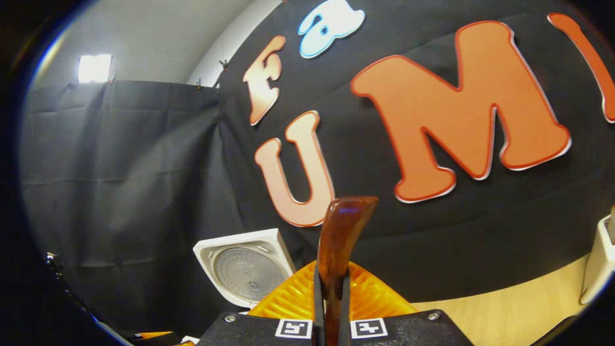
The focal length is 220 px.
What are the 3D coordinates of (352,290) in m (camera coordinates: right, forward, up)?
(0.022, 0.097, -0.072)

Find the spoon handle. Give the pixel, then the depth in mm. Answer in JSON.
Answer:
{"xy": [343, 236], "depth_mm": 102}

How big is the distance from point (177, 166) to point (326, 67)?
2.429 ft

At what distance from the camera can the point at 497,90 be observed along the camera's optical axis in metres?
0.209

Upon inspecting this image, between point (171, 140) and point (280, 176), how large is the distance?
61.8 centimetres

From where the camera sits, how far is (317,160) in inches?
19.03

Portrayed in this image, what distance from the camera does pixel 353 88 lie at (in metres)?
0.396

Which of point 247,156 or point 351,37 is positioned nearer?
point 351,37

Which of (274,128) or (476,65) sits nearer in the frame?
(476,65)

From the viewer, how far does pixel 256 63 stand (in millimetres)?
672

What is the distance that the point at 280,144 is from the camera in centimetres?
57.7

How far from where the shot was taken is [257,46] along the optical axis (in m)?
0.690

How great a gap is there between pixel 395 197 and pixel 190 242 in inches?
30.97

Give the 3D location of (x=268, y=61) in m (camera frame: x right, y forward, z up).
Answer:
(-0.142, 0.615, 0.421)

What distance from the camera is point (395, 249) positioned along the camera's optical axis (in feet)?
1.308

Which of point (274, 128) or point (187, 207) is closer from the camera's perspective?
point (274, 128)

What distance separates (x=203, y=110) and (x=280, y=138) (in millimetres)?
672

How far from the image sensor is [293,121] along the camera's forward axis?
20.62 inches

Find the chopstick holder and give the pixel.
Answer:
[608, 256]
